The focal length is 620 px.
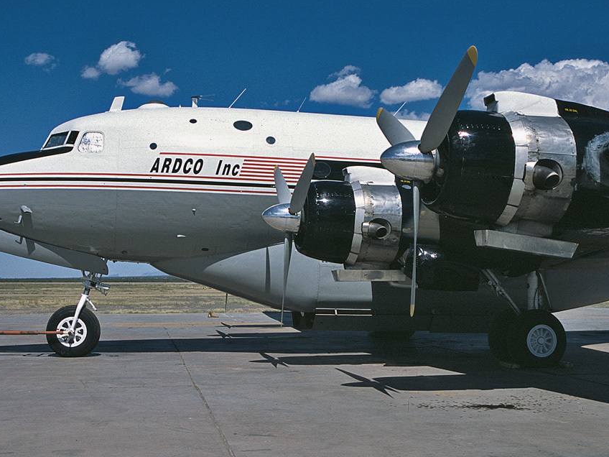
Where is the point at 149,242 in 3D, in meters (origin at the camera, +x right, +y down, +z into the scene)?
(-3.02, 0.27, 12.01)

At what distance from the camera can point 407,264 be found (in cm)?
996

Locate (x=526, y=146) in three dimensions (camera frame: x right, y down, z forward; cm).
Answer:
(310, -114, 869)

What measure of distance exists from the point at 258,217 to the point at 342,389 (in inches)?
176

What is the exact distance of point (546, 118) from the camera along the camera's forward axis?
9.11m

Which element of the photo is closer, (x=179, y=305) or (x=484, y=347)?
(x=484, y=347)

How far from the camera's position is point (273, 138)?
12.4 m

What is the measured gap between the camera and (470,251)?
10125mm

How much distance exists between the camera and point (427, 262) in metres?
9.88

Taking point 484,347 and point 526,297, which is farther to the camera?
point 484,347

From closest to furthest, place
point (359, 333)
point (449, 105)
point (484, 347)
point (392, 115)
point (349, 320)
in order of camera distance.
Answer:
1. point (449, 105)
2. point (392, 115)
3. point (349, 320)
4. point (484, 347)
5. point (359, 333)

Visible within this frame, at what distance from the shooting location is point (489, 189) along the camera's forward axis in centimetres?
856

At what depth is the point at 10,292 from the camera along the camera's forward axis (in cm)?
6171

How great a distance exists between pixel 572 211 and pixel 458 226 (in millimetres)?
1862

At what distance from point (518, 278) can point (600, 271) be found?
7.59ft

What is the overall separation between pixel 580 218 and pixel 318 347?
686cm

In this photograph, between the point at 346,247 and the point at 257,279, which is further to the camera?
the point at 257,279

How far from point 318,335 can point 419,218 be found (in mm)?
8120

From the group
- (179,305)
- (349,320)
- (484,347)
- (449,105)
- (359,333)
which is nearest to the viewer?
(449,105)

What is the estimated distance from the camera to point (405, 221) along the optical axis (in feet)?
33.5

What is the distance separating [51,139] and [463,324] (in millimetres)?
9001

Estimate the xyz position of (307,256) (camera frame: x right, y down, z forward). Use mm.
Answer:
(57, 507, 11052)

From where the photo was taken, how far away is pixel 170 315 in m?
24.2
